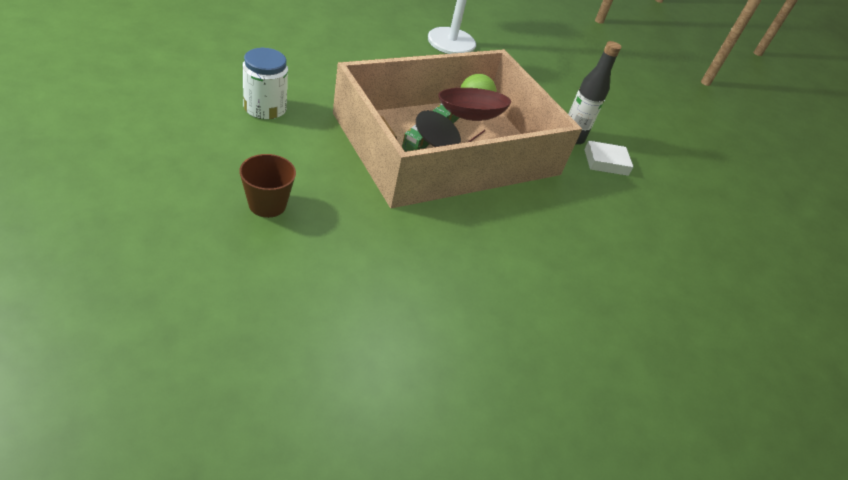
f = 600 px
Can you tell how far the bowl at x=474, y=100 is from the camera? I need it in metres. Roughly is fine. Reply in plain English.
Around 1.3 m.

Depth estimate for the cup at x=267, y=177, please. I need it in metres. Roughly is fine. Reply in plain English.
Around 1.1 m.

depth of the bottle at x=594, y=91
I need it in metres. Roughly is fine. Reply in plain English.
Looks like 1.3 m.

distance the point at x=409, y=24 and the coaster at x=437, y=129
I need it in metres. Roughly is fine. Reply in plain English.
About 0.5 m apart.

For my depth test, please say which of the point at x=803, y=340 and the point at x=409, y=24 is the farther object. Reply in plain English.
The point at x=409, y=24 is the more distant one.

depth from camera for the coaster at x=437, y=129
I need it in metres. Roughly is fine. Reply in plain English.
1.2 m from the camera.

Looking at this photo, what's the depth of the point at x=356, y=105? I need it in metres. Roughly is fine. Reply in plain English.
The depth is 1.2 m.

